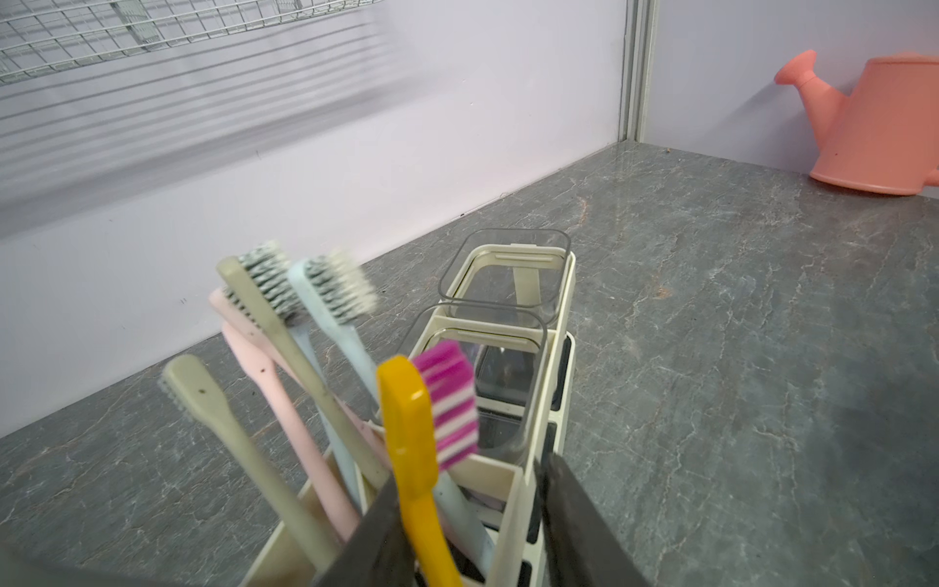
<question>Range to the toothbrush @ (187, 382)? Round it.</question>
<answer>The distance from the camera to the toothbrush @ (187, 382) is 11 cm.</answer>
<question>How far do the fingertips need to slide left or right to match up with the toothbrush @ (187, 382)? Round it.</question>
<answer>The left/right gap between the gripper fingers and the toothbrush @ (187, 382) measures 9 cm to the left.</answer>
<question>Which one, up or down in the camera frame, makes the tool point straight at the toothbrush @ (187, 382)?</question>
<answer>In my own camera frame, to point at the toothbrush @ (187, 382) I have to go up.</answer>
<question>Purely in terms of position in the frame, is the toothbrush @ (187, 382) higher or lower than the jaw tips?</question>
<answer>The toothbrush @ (187, 382) is higher in the frame.</answer>
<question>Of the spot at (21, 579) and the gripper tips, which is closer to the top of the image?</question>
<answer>The gripper tips are closer to the top edge than the spot at (21, 579).</answer>
